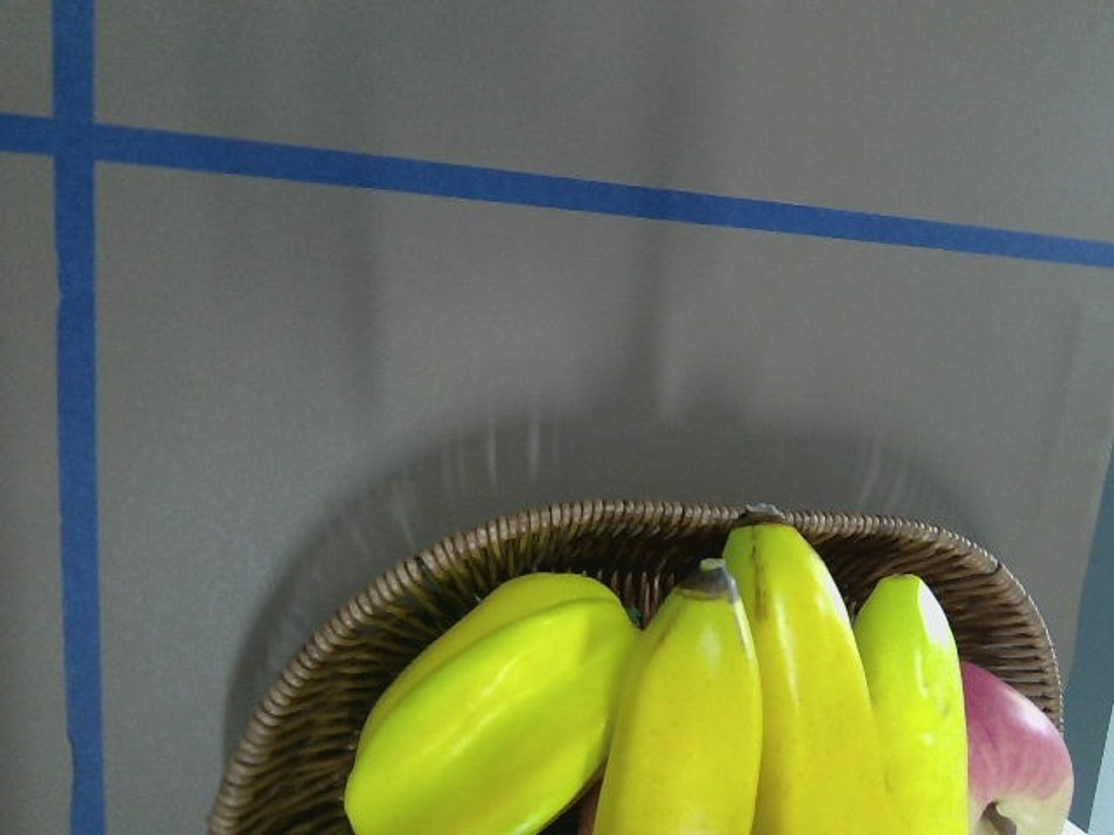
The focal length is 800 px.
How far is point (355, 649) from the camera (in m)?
0.24
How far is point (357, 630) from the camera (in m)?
0.23
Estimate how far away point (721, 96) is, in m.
0.27
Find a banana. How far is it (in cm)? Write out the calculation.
Position in the image: (686, 743)
Edges: (623, 692), (761, 711)
Apparent span = √((761 − 623)² + (711 − 692)²) = 139 px
True span ≈ 3.5 cm
Depth = focal length × true span / apparent span = 800 × 3.5 / 139 = 20.1 cm
